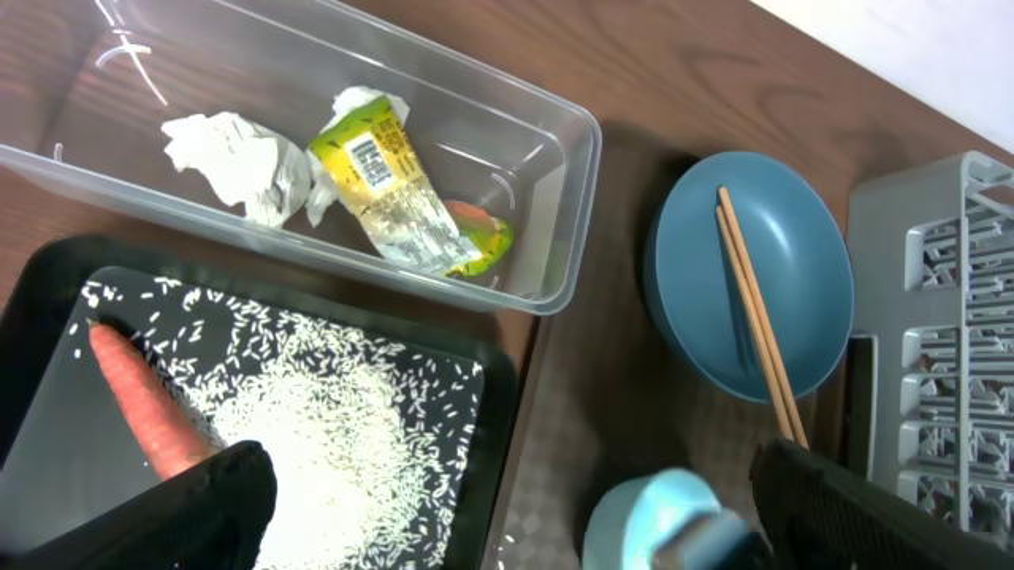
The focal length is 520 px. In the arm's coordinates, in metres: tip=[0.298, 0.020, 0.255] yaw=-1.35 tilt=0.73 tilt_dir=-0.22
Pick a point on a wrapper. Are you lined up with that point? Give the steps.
Wrapper: pixel (396, 189)
Spot straight below the gripper: (365, 407)
Offset right in the picture ≈ 0.006 m
Offset up in the picture ≈ 0.132 m
Picture right, in the arm's axes = (cos(yaw), sin(yaw)) = (cos(-1.35), sin(-1.35)) = (0.219, -0.976)
Picture up, in the arm's axes = (-sin(yaw), cos(yaw)) = (0.976, 0.219)
Move = offset right × picture right + offset up × picture up = 0.006 × (0.219, -0.976) + 0.132 × (0.976, 0.219) = (0.130, 0.023) m
New position = tip + move = (0.298, 0.020) + (0.130, 0.023) = (0.428, 0.043) m
Length of the move = √(0.130² + 0.023²) = 0.132 m
Lined up (within 0.02 m)? 0.132 ≥ 0.02, so no
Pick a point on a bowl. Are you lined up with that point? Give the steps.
Bowl: pixel (658, 515)
Spot straight below the gripper: (365, 407)
Offset right in the picture ≈ 0.174 m
Offset up in the picture ≈ -0.065 m
Picture right, in the arm's axes = (cos(yaw), sin(yaw)) = (cos(-1.35), sin(-1.35)) = (0.219, -0.976)
Picture up, in the arm's axes = (-sin(yaw), cos(yaw)) = (0.976, 0.219)
Move = offset right × picture right + offset up × picture up = 0.174 × (0.219, -0.976) + (-0.065) × (0.976, 0.219) = (-0.025, -0.184) m
New position = tip + move = (0.298, 0.020) + (-0.025, -0.184) = (0.273, -0.164) m
Length of the move = √((-0.025)² + (-0.184)²) = 0.186 m
Lined up (within 0.02 m)? 0.186 ≥ 0.02, so no
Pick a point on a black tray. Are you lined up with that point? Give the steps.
Black tray: pixel (40, 364)
Spot straight below the gripper: (365, 407)
Offset right in the picture ≈ -0.175 m
Offset up in the picture ≈ 0.023 m
Picture right, in the arm's axes = (cos(yaw), sin(yaw)) = (cos(-1.35), sin(-1.35)) = (0.219, -0.976)
Picture up, in the arm's axes = (-sin(yaw), cos(yaw)) = (0.976, 0.219)
Move = offset right × picture right + offset up × picture up = -0.175 × (0.219, -0.976) + 0.023 × (0.976, 0.219) = (-0.016, 0.176) m
New position = tip + move = (0.298, 0.020) + (-0.016, 0.176) = (0.282, 0.196) m
Length of the move = √((-0.016)² + 0.176²) = 0.177 m
Lined up (within 0.02 m)? 0.177 ≥ 0.02, so no
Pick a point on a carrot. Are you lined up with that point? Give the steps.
Carrot: pixel (143, 414)
Spot straight below the gripper: (365, 407)
Offset right in the picture ≈ -0.120 m
Offset up in the picture ≈ -0.003 m
Picture right, in the arm's axes = (cos(yaw), sin(yaw)) = (cos(-1.35), sin(-1.35)) = (0.219, -0.976)
Picture up, in the arm's axes = (-sin(yaw), cos(yaw)) = (0.976, 0.219)
Move = offset right × picture right + offset up × picture up = -0.120 × (0.219, -0.976) + (-0.003) × (0.976, 0.219) = (-0.029, 0.116) m
New position = tip + move = (0.298, 0.020) + (-0.029, 0.116) = (0.269, 0.136) m
Length of the move = √((-0.029)² + 0.116²) = 0.120 m
Lined up (within 0.02 m)? 0.120 ≥ 0.02, so no
